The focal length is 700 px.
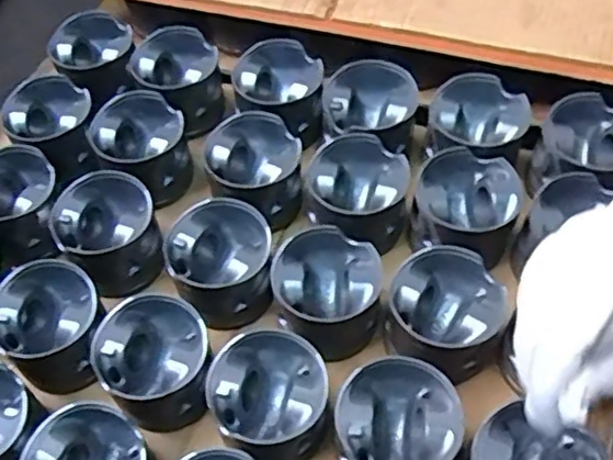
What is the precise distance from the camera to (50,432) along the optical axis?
483mm

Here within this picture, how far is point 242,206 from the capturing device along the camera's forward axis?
0.600 m

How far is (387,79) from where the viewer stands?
691 millimetres

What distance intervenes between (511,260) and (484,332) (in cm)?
11.9

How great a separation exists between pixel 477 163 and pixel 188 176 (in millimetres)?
273

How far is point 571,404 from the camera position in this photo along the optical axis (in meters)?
0.350

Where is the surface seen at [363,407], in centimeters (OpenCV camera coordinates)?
(4.1, 12.7, 49.4)

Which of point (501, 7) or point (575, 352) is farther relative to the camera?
point (501, 7)

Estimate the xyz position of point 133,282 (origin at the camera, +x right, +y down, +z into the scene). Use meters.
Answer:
(-0.157, 0.048, 0.619)

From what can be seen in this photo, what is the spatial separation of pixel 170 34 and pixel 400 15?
232 mm

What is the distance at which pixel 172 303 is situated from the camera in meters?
0.558

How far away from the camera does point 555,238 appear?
0.397 metres

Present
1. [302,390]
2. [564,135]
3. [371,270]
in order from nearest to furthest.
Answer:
[302,390] < [371,270] < [564,135]

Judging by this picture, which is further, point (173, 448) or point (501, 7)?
point (501, 7)

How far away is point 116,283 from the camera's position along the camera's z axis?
61.4 centimetres

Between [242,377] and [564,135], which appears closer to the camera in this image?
[242,377]

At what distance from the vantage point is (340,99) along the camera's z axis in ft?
2.188

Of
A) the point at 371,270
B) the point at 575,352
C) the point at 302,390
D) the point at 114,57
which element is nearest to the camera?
the point at 575,352

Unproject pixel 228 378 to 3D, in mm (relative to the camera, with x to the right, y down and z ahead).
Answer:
(-57, 109, 506)

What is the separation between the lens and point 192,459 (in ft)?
1.553

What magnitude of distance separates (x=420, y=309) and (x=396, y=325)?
2.3 cm

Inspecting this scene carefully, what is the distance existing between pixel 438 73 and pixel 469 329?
0.316 m

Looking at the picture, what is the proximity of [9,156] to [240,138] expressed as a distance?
21.7 cm
